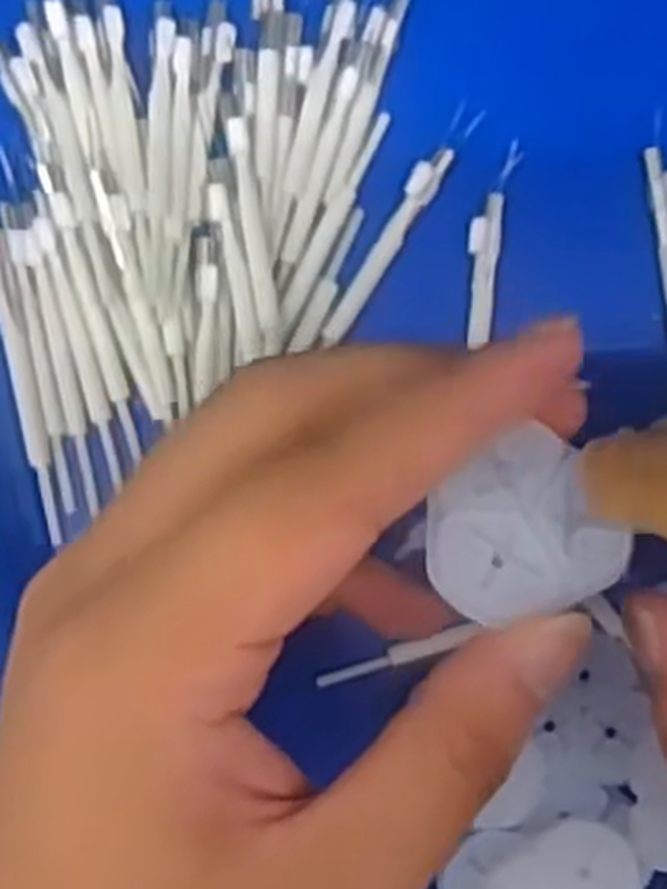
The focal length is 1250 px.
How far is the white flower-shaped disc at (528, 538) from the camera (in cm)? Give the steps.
Edge pixels: (428, 580), (582, 481)
Real size ≈ 3.1 cm
Size in the image = √((582 − 428)² + (580 − 481)²) = 183 px
Distance = focal length × real size / size in the image = 1250 × 3.1 / 183 = 21.2 cm
